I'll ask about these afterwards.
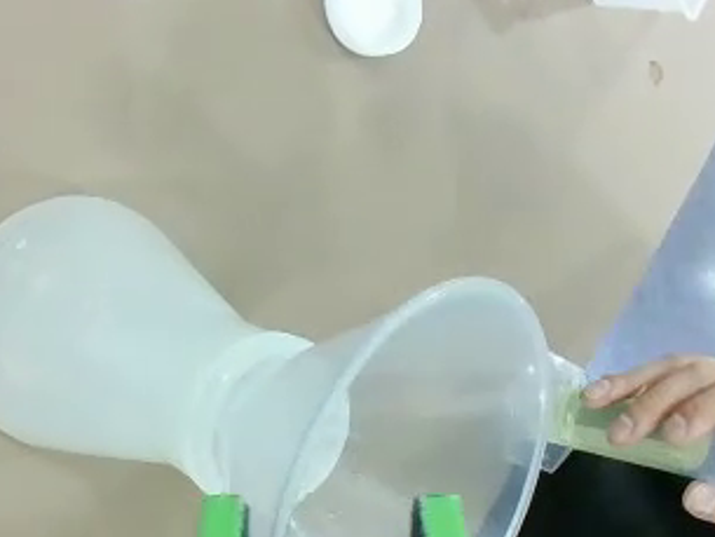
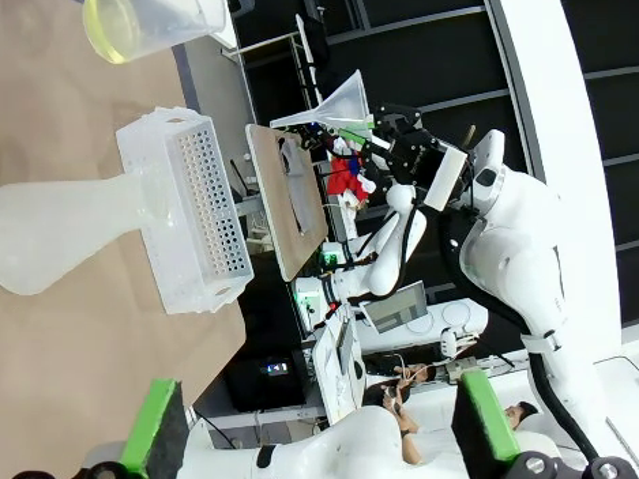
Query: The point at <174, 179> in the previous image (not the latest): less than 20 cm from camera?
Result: no
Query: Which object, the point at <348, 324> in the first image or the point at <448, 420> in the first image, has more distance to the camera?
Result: The point at <348, 324> in the first image is the farther one.
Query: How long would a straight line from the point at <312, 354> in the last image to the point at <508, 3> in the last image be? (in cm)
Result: roughly 384.7 cm
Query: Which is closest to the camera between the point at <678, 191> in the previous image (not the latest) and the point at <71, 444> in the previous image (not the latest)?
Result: the point at <71, 444> in the previous image (not the latest)
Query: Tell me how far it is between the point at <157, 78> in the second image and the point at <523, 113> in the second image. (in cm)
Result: About 420.4 cm, straight-line.
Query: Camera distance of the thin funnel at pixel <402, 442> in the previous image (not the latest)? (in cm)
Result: Roughly 21.5 cm.
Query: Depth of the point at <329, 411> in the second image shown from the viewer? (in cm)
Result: 188.2 cm.
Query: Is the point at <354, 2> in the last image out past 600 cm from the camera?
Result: no
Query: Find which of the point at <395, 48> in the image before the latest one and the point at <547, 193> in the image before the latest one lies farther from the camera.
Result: The point at <547, 193> in the image before the latest one is farther.
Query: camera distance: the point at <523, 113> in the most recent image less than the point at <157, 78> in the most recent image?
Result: no
